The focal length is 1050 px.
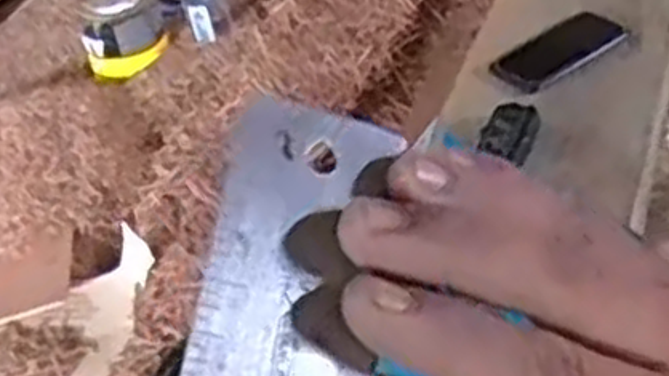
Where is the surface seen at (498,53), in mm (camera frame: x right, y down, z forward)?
(190, -156, 1204)

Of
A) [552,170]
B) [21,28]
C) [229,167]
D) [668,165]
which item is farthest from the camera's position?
[668,165]

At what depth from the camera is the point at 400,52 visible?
136.4 centimetres

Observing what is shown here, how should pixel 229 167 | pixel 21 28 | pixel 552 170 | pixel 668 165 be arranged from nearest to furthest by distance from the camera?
pixel 552 170 < pixel 229 167 < pixel 21 28 < pixel 668 165

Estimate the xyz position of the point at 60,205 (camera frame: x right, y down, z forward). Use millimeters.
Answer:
(-301, 19, 1165)

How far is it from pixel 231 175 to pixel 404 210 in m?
0.89

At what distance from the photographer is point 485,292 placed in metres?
0.24

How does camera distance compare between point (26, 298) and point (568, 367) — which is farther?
point (26, 298)

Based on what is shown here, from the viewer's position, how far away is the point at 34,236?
3.731 ft

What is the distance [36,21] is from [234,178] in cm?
65.1

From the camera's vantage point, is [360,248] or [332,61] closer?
[360,248]

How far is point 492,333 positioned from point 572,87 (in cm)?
90.3

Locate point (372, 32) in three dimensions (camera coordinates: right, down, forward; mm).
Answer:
(50, -204, 1371)

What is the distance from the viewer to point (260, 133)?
3.870 feet

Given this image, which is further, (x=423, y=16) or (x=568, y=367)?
(x=423, y=16)

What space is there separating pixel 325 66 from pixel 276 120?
0.14 metres

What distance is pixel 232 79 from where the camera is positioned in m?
1.28

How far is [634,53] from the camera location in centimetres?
114.4

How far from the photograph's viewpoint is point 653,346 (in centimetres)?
25.7

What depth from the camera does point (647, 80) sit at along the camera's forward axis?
43.03 inches

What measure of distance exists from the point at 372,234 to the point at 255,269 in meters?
0.03

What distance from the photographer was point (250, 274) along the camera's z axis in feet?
0.80

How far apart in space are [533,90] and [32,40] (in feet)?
2.64
